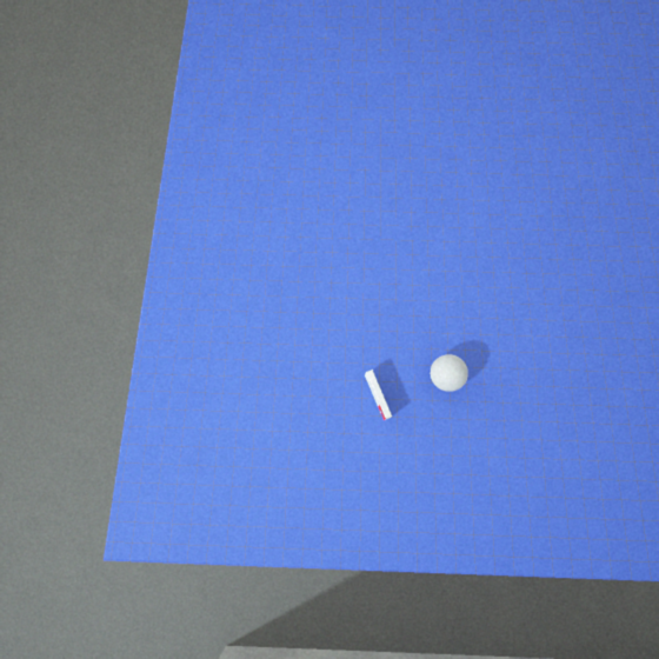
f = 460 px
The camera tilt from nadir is 16°.
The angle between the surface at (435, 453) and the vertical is 90°.
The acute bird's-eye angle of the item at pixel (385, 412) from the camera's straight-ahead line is 21°.
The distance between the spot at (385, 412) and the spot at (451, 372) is 81 mm.
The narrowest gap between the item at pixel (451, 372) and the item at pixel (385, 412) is 57 mm.
